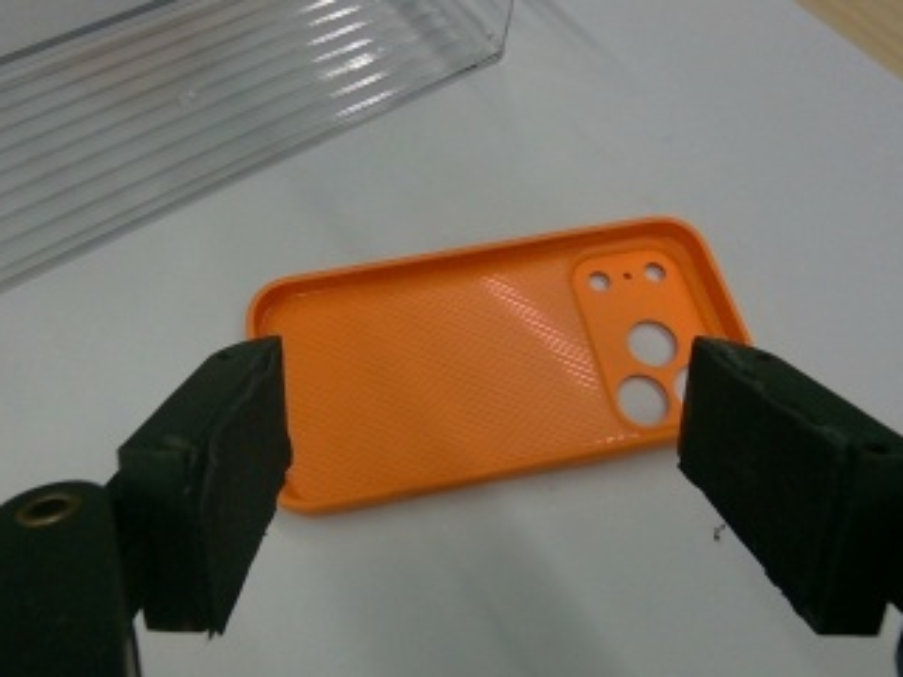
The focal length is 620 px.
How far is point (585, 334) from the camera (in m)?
0.203
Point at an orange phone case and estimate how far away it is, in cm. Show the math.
Position in the image: (478, 356)
Endpoints: (481, 246), (524, 471)
Size in pixels = sqrt((524 - 481)^2 + (471 - 246)^2) = 229 px
True size: about 7.6 cm
Distance from the camera = focal length * true size / size in pixels = 620 * 7.6 / 229 = 20.6 cm
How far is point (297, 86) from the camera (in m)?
0.245
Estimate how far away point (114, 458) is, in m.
0.182
